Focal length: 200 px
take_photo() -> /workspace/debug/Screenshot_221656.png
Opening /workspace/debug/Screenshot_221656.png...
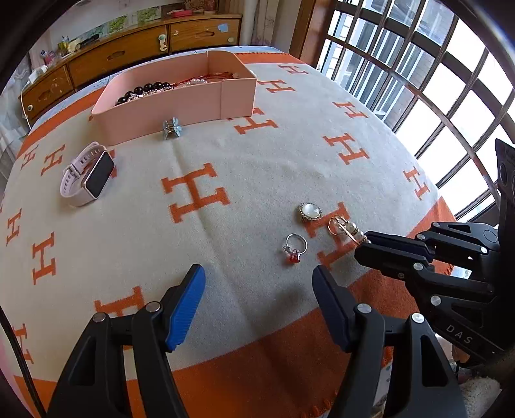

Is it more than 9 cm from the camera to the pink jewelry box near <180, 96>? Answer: Yes
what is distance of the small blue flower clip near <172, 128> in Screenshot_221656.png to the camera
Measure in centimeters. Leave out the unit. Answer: 16.7
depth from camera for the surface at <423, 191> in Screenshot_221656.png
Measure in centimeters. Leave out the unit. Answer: 19.6
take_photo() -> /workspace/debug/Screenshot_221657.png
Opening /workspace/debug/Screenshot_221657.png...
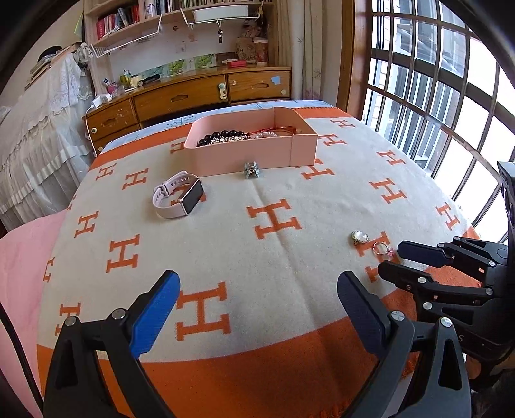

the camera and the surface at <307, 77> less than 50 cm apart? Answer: No
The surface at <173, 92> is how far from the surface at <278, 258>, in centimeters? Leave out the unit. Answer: 99.9
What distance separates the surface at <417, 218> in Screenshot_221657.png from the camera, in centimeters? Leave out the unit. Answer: 19.4
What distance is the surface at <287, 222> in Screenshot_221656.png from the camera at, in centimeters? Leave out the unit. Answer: 14.8
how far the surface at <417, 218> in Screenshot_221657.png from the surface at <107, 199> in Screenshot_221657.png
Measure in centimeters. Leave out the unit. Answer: 45.2
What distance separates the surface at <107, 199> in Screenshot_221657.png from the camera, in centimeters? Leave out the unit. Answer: 25.0
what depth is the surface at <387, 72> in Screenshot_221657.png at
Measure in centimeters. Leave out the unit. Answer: 49.8
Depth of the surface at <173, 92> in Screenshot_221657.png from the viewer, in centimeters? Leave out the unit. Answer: 78.2
